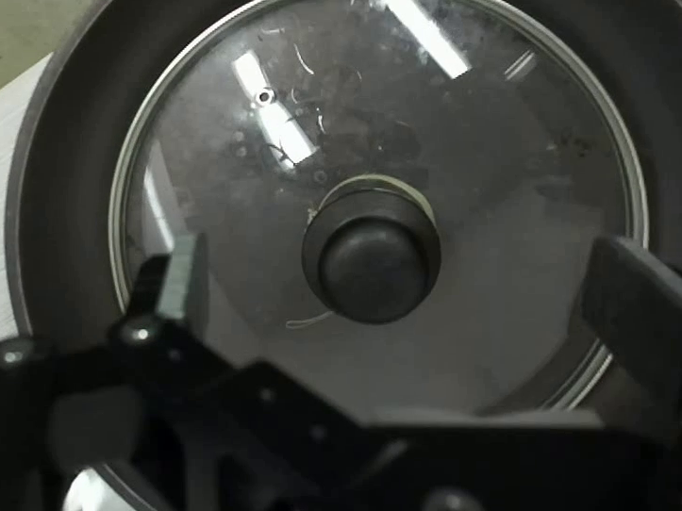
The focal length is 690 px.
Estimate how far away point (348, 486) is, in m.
0.077
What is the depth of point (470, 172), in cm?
33.6
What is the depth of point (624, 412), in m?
0.305
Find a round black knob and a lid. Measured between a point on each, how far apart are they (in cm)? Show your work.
Round black knob: pixel (370, 249), depth: about 27.4 cm
Lid: pixel (374, 110), depth: about 33.7 cm
Difference across the image: about 6.2 cm
Depth difference = 33.7 - 27.4 = 6.3 cm
Total distance = sqrt(difference across the image^2 + depth difference^2) = sqrt(6.2^2 + 6.3^2) = 8.8 cm
